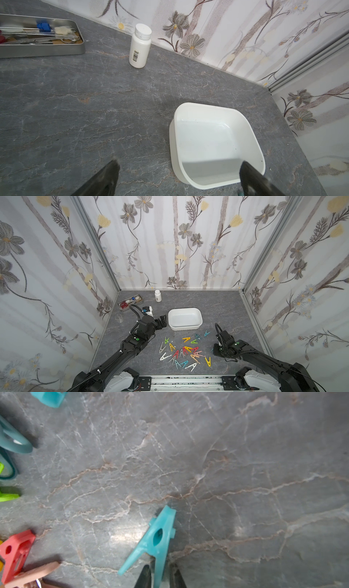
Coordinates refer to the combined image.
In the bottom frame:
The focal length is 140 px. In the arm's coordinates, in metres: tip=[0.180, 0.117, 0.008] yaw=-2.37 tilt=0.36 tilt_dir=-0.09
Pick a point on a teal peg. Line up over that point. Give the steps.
Teal peg: pixel (157, 537)
Going straight down, the gripper lands at: (158, 574)
Offset right in the picture: about 0.000 m
Offset up in the picture: about 0.025 m
Picture right, in the arm's axes = (cos(yaw), sin(yaw)) = (cos(-2.37), sin(-2.37)) = (-0.717, -0.697)
Picture up, in the arm's axes = (-sin(yaw), cos(yaw)) = (0.697, -0.717)
Move = offset right * picture right + offset up * picture up = 0.000 * (-0.717, -0.697) + 0.025 * (0.697, -0.717) = (0.017, -0.018) m
Goal = tip + move = (0.180, 0.117) + (0.017, -0.018) = (0.197, 0.099) m
Distance to move = sqrt(0.017^2 + (-0.018)^2) = 0.025 m
Lined up before moving (within 0.02 m)? 0.025 >= 0.02, so no
